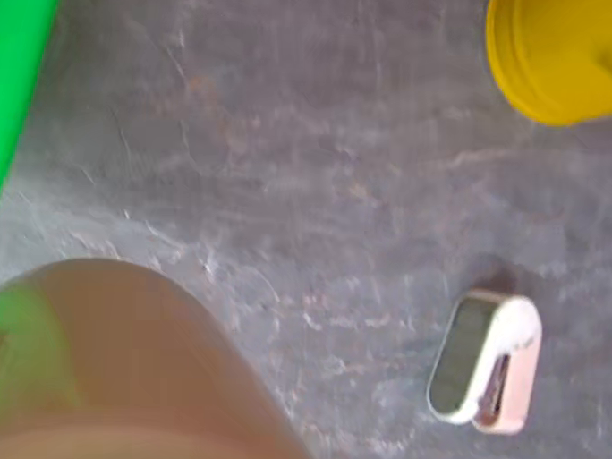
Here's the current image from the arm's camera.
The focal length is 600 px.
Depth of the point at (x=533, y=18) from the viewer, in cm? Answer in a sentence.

Relative to the camera, the point at (x=533, y=18) sits at a depth of 34.3 cm.

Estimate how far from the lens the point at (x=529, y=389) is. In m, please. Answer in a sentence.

Looking through the camera, the point at (x=529, y=389) is about 0.358 m away.

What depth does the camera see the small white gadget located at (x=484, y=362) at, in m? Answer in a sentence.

The small white gadget located at (x=484, y=362) appears at a camera distance of 0.341 m.

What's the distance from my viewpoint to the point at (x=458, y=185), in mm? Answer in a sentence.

The point at (x=458, y=185) appears at a camera distance of 364 mm.

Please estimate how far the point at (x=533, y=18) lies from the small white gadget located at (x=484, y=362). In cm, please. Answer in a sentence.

In the real scene, the point at (x=533, y=18) and the small white gadget located at (x=484, y=362) are separated by 15.4 cm, point to point.

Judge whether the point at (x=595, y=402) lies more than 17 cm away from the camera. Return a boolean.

True

